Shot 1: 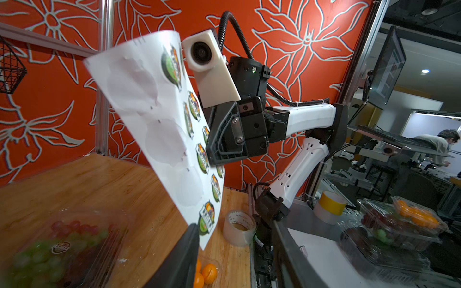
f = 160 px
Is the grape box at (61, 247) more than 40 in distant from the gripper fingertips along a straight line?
no
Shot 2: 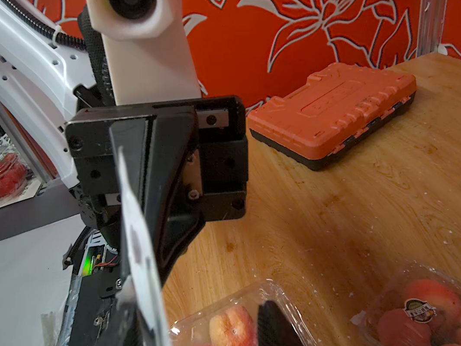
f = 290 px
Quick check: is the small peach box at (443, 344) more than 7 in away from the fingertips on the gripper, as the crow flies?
yes
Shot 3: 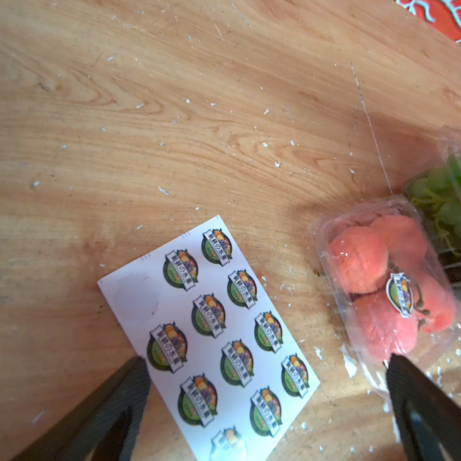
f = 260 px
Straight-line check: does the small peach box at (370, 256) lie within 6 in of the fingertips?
yes
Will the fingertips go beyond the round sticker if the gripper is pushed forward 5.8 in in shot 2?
yes
